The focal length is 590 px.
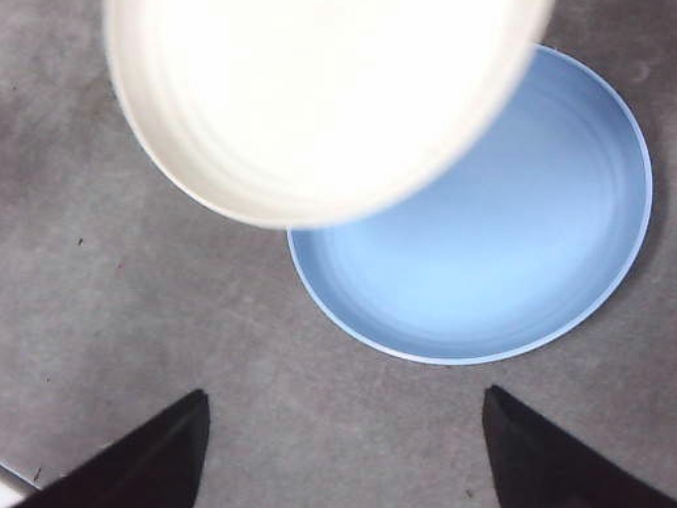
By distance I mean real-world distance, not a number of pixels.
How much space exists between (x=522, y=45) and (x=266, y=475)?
0.253 metres

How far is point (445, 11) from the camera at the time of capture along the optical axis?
0.834 feet

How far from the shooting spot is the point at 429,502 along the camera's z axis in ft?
0.985

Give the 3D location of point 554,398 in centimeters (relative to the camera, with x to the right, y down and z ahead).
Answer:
(11.0, 7.4, 30.0)

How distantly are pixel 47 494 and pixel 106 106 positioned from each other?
0.440 meters

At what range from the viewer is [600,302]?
0.290m

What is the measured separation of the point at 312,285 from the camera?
1.120ft

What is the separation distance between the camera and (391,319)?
1.099 feet

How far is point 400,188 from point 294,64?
8.2cm

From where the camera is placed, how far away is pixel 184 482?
0.349 feet

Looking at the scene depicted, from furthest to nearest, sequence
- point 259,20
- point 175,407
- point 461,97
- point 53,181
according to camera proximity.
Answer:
point 53,181 → point 259,20 → point 461,97 → point 175,407

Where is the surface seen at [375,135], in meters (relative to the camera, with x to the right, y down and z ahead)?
(0.017, -0.053, 0.268)

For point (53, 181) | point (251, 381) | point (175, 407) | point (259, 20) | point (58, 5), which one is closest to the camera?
point (175, 407)

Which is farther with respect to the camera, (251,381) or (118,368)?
(118,368)

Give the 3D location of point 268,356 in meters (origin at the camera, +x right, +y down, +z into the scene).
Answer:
(-0.042, 0.062, 0.356)

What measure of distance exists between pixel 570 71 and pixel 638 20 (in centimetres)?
6.6

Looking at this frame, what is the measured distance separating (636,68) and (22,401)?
440 mm

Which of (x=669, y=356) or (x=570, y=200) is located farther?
(x=570, y=200)

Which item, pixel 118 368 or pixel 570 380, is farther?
pixel 118 368

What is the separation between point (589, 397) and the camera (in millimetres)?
296

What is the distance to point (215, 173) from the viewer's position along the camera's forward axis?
0.290 meters

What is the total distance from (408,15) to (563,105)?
138mm

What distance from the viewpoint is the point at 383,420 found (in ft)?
1.056
